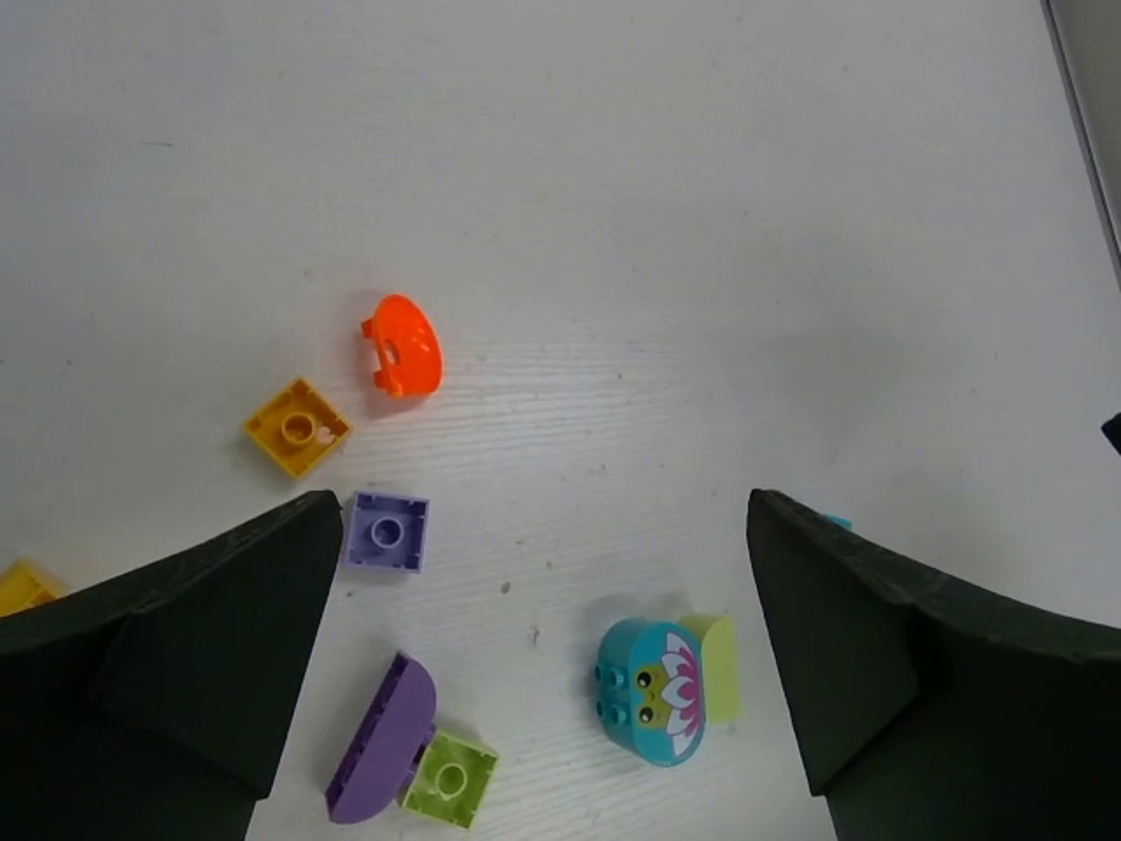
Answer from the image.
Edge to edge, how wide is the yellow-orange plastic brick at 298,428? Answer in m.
0.031
